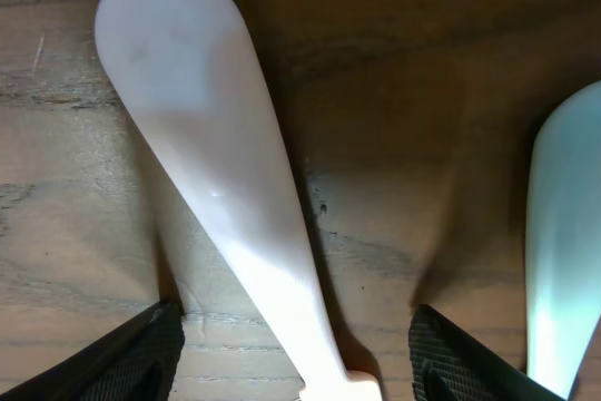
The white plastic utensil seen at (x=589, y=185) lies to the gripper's right.
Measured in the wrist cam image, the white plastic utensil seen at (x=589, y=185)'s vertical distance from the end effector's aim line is 4.6 cm up.
